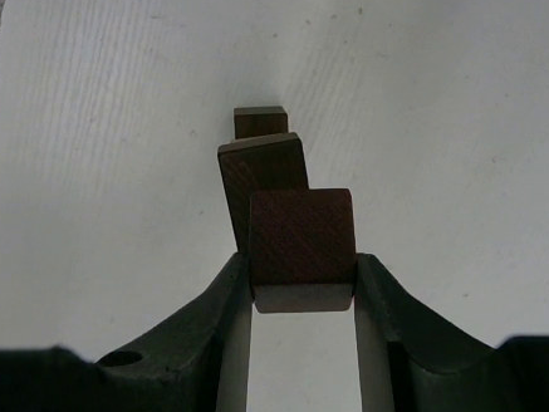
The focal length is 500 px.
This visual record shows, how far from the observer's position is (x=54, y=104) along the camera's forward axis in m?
0.29

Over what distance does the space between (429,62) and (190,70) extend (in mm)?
144

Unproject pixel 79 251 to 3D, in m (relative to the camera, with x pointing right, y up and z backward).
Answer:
(-0.121, -0.028, -0.319)

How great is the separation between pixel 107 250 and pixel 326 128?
0.16 m

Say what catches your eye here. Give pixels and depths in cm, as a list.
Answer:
- dark brown block (300,238): 14.3 cm

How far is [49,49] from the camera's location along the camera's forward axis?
0.912 feet

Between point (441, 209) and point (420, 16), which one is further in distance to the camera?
point (441, 209)

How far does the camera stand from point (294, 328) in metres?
0.35

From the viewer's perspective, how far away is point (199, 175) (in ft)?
1.01

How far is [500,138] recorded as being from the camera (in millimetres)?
316

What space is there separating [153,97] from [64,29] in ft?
0.19

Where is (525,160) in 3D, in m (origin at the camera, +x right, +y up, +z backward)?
(0.171, 0.031, -0.322)

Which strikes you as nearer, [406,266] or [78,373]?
[78,373]

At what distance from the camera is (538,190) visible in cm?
33.1

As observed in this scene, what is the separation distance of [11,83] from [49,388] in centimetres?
29.2

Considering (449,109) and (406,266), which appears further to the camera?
(406,266)

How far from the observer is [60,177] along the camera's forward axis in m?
0.30

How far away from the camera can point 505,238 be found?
341mm
